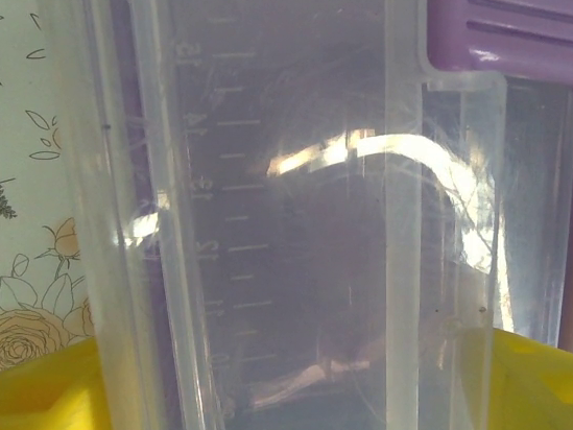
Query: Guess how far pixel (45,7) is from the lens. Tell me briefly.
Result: Pixel (45,7) sits 6.2in from the camera.
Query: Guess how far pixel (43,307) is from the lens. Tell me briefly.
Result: Pixel (43,307) sits 7.3in from the camera.
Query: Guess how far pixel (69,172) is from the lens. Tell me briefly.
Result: Pixel (69,172) sits 6.8in from the camera.
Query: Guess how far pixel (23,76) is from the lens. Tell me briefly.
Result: Pixel (23,76) sits 6.4in from the camera.
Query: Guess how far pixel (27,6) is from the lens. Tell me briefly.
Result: Pixel (27,6) sits 6.2in from the camera.
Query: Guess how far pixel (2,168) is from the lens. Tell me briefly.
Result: Pixel (2,168) sits 6.6in from the camera.
